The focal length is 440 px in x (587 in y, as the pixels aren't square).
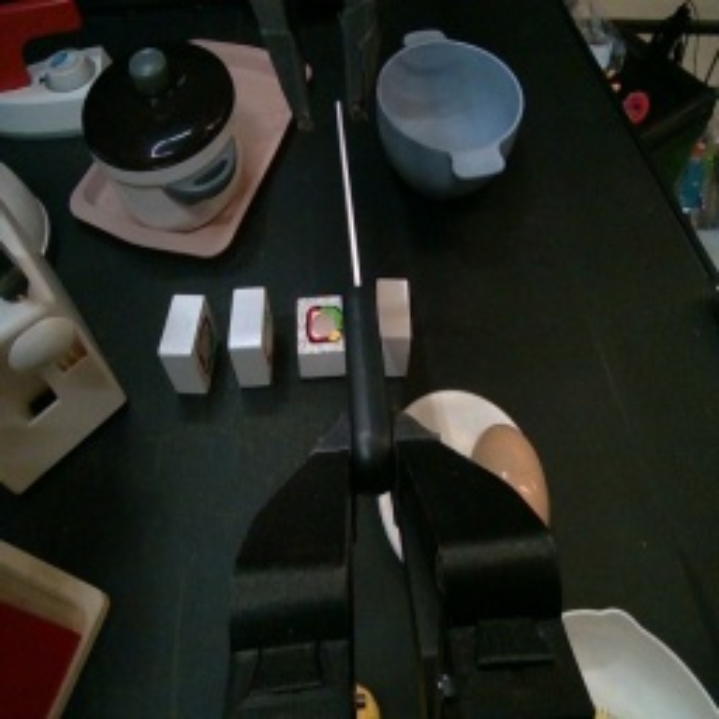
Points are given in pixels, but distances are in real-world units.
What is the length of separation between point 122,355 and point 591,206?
0.385m

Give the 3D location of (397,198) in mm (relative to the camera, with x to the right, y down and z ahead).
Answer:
(32, -106, 380)

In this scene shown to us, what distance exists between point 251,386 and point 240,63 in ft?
1.010

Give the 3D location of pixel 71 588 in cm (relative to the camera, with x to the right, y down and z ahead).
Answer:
(-15.7, 9.2, 23.7)

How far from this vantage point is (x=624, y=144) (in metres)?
0.409

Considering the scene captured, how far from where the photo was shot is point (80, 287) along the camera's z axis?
0.341 meters

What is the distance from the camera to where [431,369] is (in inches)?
12.04

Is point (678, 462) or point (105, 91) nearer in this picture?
point (678, 462)

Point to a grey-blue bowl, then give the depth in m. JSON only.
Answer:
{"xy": [450, 99], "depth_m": 0.419}

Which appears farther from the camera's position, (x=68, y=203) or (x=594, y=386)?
(x=68, y=203)

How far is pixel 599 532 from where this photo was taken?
0.257m

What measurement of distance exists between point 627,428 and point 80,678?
0.338 meters

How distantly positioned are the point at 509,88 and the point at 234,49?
294 mm

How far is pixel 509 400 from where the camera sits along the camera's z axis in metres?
0.295

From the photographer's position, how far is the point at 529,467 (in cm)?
23.2

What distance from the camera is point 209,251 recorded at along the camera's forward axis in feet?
1.130

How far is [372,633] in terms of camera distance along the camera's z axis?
9.24 inches

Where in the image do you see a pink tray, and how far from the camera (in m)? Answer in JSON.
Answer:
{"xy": [262, 124], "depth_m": 0.421}
